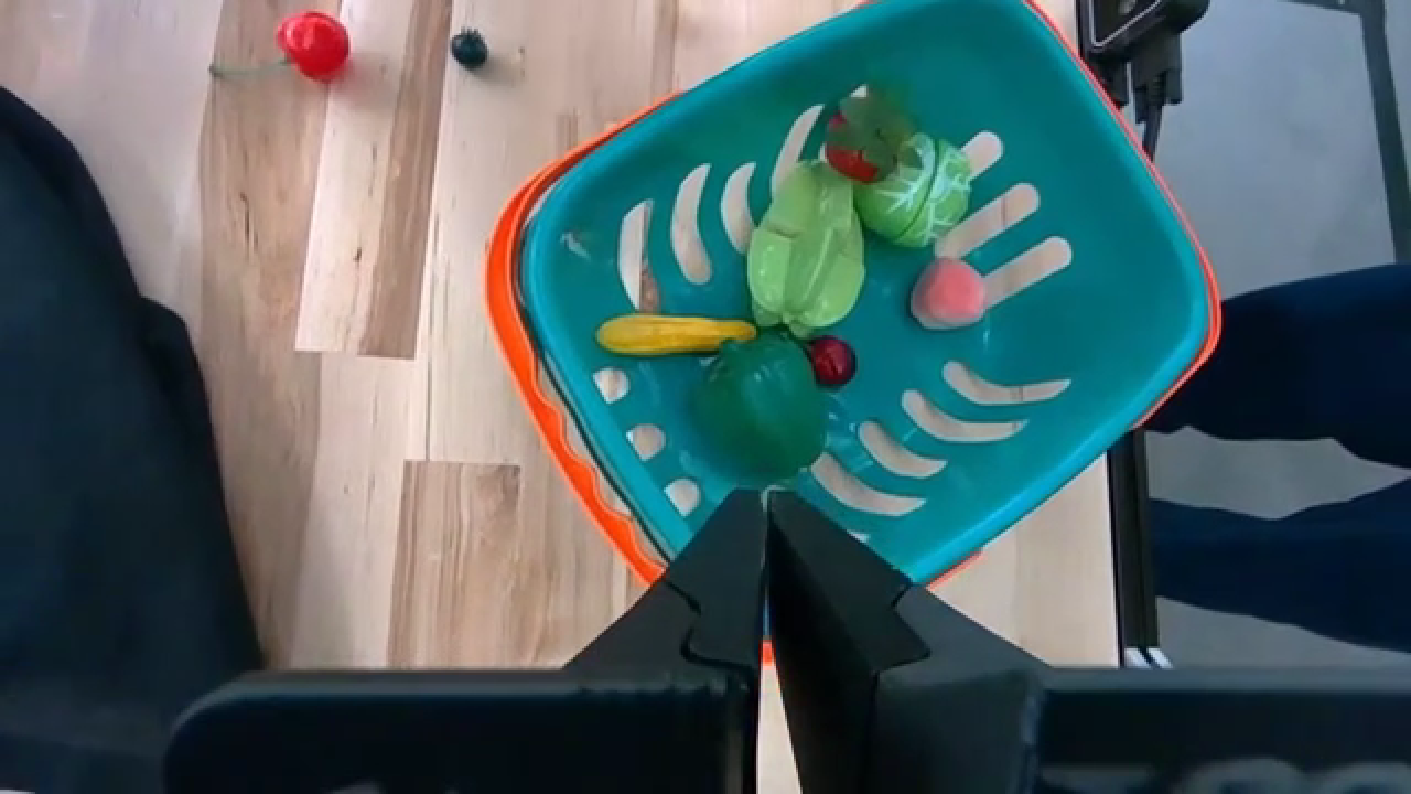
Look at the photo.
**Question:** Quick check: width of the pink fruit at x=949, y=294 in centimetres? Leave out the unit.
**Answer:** 2.9

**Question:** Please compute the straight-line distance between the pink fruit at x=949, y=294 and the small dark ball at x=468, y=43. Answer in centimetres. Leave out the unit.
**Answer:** 22.9

